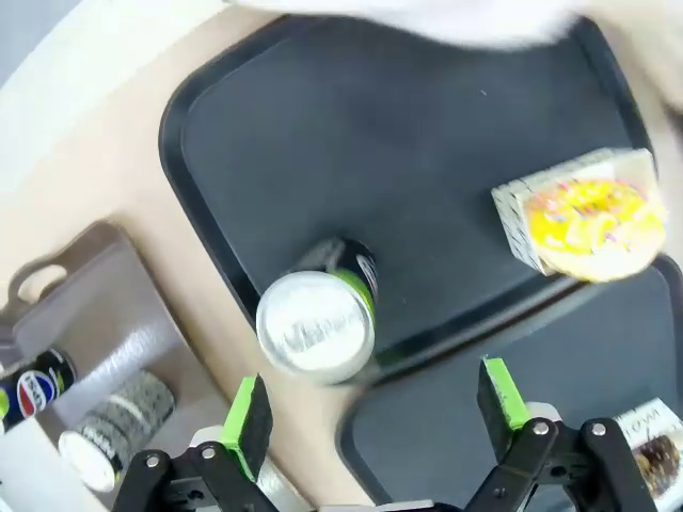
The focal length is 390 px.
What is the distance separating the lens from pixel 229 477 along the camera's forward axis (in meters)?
0.10

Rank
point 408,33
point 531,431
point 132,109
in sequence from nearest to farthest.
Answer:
point 531,431
point 408,33
point 132,109

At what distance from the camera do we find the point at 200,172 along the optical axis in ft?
0.89

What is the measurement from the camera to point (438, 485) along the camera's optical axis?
0.32 meters

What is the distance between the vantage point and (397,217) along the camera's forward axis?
0.879 feet

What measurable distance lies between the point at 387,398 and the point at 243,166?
21.4 centimetres

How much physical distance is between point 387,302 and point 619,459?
0.22 metres

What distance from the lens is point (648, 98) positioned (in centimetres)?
22.5

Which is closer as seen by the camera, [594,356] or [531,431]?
[531,431]

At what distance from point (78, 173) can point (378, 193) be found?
10.30 inches

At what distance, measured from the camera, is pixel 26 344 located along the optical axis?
33.1cm

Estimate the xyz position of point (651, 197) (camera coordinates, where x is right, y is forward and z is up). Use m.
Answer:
(0.202, 0.191, 0.041)

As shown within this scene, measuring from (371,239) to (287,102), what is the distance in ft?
0.38

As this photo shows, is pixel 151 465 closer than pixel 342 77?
Yes

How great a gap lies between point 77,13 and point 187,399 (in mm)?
385

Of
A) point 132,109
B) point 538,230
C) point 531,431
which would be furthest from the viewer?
point 132,109

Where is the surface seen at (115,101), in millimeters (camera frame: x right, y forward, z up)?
(-188, 266, 133)

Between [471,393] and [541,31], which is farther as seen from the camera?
[471,393]

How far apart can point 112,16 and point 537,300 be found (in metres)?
0.43

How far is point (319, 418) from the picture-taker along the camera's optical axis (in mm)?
315

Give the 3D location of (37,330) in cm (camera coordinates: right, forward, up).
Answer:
(-32.9, 32.3, -7.5)

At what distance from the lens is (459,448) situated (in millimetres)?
311

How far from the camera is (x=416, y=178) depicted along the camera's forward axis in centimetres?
26.1
